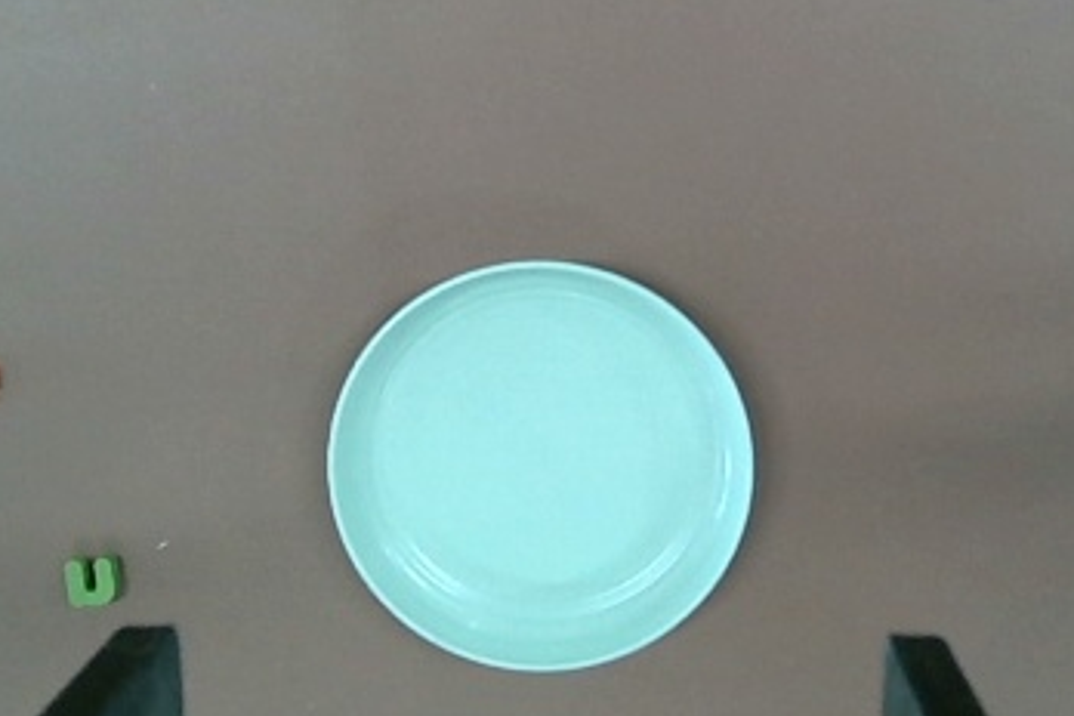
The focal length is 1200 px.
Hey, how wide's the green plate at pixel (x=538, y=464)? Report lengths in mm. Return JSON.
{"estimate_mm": 198}

